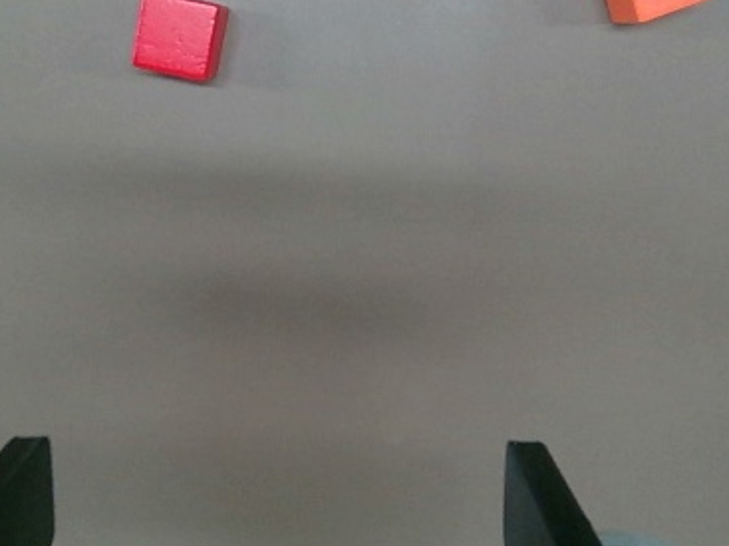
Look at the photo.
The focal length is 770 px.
How far is the red block at (179, 30) from my fingertips? Reply in plain English.

Distance from the claw tips to the red block at (179, 30) is estimated at 14.7 inches.

